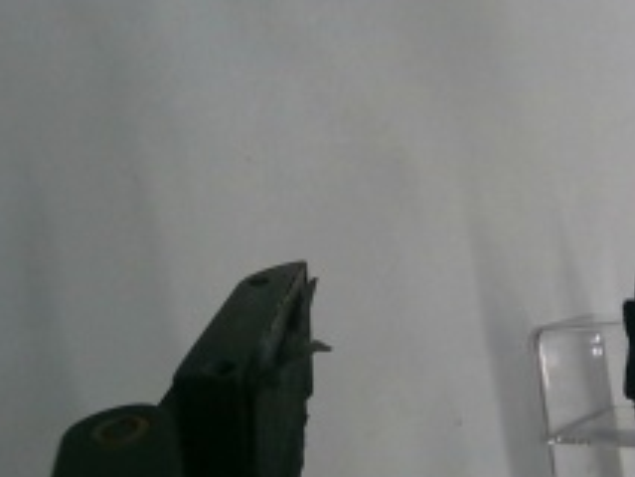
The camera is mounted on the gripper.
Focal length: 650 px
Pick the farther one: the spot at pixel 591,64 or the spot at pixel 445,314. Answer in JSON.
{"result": "spot at pixel 591,64"}
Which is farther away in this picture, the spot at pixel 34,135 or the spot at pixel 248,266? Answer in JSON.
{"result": "spot at pixel 248,266"}
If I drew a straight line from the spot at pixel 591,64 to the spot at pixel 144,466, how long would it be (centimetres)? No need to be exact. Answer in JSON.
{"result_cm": 31}
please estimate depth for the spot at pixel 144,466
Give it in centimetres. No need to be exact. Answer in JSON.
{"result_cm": 6}
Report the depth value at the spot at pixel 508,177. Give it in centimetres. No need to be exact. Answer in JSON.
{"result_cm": 25}
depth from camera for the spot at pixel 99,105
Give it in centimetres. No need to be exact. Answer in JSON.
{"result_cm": 15}
